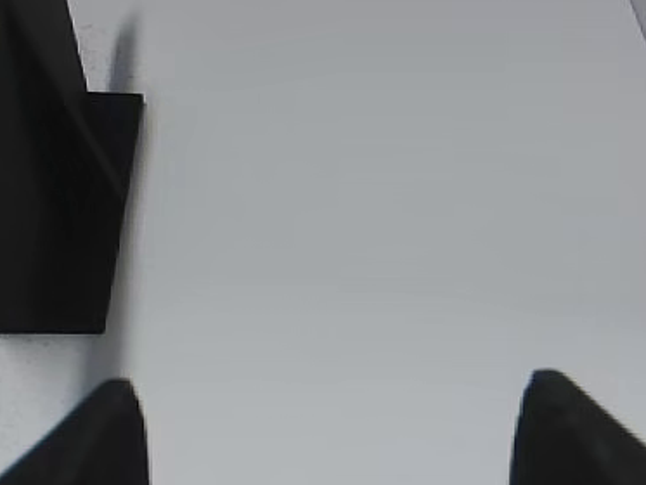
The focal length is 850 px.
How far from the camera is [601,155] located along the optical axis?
0.468m

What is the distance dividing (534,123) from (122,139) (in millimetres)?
227

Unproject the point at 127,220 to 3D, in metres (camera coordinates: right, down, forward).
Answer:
(-0.097, -0.011, 0.423)

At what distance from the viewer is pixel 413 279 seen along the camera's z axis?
40.8cm

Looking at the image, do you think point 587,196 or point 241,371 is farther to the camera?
point 587,196

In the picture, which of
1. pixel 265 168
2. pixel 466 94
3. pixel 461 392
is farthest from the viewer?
pixel 466 94

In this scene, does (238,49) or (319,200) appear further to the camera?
(238,49)

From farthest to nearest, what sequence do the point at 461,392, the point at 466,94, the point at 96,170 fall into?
the point at 466,94 > the point at 96,170 > the point at 461,392

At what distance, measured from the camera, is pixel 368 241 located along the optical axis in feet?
1.384

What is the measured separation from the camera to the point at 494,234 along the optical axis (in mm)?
428

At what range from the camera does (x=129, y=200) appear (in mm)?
432

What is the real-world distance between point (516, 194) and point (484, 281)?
6.2 cm

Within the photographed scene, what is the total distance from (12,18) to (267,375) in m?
0.177

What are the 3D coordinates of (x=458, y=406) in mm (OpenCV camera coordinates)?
(59, 71, 365)

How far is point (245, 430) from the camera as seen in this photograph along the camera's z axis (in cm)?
35.4

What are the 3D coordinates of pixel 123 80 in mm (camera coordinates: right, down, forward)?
(-112, -91, 488)

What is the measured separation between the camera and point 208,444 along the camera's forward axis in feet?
1.146

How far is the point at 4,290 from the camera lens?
0.360 m

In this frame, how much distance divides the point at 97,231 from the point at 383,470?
179mm

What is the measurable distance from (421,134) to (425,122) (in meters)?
0.010

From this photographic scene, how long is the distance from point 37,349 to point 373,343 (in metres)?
0.148

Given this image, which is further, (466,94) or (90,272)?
(466,94)

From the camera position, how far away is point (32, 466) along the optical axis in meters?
0.093
